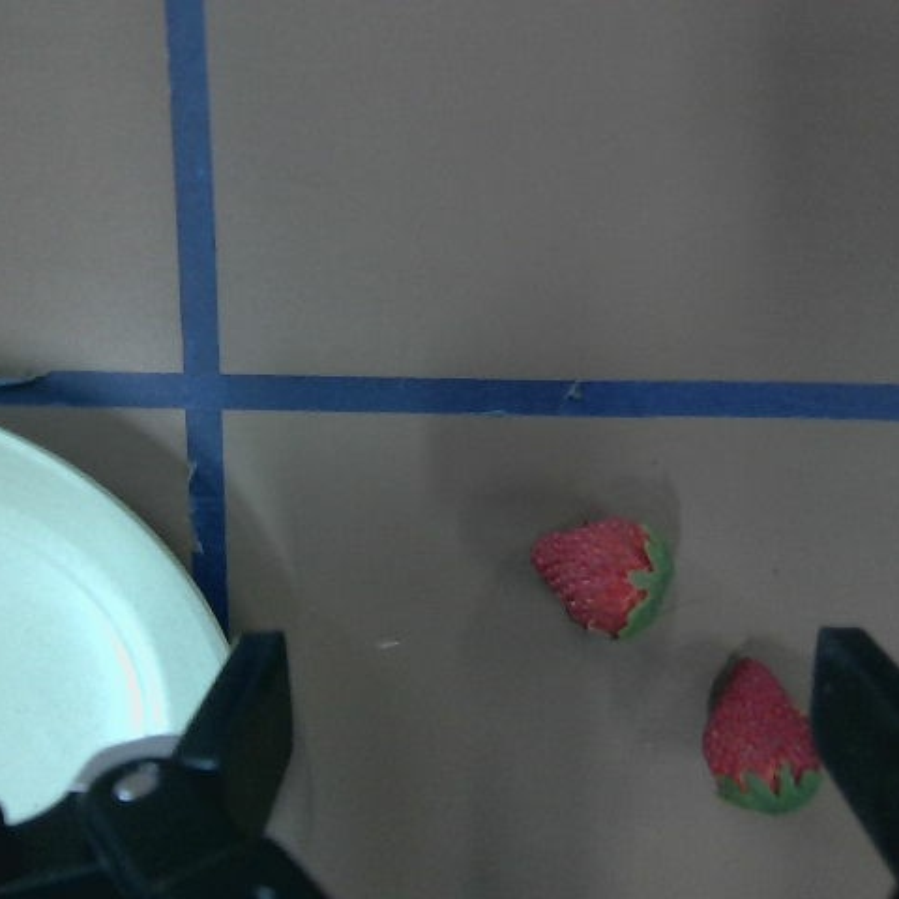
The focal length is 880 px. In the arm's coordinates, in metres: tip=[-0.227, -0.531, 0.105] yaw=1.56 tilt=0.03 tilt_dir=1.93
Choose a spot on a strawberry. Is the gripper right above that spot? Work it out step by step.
Strawberry: at (609, 570)
Where the gripper would land: (524, 526)
Offset right in the picture ≈ 0.020 m
Offset up in the picture ≈ -0.005 m
Picture right, in the arm's axes = (cos(yaw), sin(yaw)) = (cos(1.56), sin(1.56)) = (0.011, 1.000)
Picture up, in the arm's axes = (-sin(yaw), cos(yaw)) = (-1.000, 0.011)
Move = offset right × picture right + offset up × picture up = 0.020 × (0.011, 1.000) + (-0.005) × (-1.000, 0.011) = (0.005, 0.020) m
Target = tip + move = (-0.227, -0.531) + (0.005, 0.020) = (-0.222, -0.511) m
Distance to move = √(0.005² + 0.020²) = 0.021 m
Lined up (within 0.02 m)? 0.021 ≥ 0.02, so no
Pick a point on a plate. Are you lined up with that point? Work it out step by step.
Plate: at (44, 635)
Where the gripper would land: (524, 526)
Offset right in the picture ≈ -0.135 m
Offset up in the picture ≈ -0.028 m
Picture right, in the arm's axes = (cos(yaw), sin(yaw)) = (cos(1.56), sin(1.56)) = (0.011, 1.000)
Picture up, in the arm's axes = (-sin(yaw), cos(yaw)) = (-1.000, 0.011)
Move = offset right × picture right + offset up × picture up = -0.135 × (0.011, 1.000) + (-0.028) × (-1.000, 0.011) = (0.027, -0.135) m
Target = tip + move = (-0.227, -0.531) + (0.027, -0.135) = (-0.200, -0.666) m
Distance to move = √(0.027² + (-0.135)²) = 0.138 m
Lined up (within 0.02 m)? 0.138 ≥ 0.02, so no
